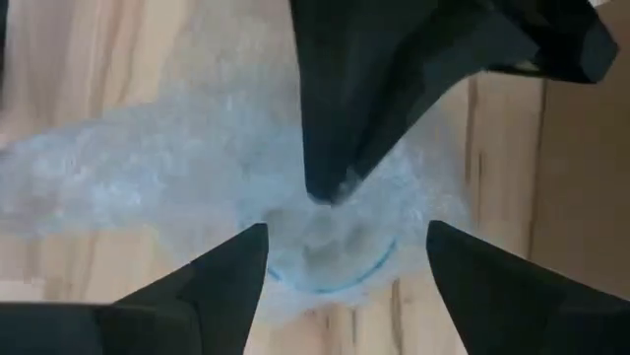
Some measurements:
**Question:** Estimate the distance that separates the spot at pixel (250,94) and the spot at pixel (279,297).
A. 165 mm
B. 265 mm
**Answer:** A

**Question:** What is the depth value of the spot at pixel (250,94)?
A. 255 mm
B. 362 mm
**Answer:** A

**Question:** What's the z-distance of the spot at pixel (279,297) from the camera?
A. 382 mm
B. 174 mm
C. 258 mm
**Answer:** C

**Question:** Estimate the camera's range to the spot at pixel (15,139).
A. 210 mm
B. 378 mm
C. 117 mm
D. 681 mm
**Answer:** A

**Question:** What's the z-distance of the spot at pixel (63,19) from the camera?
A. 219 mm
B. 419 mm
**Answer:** A

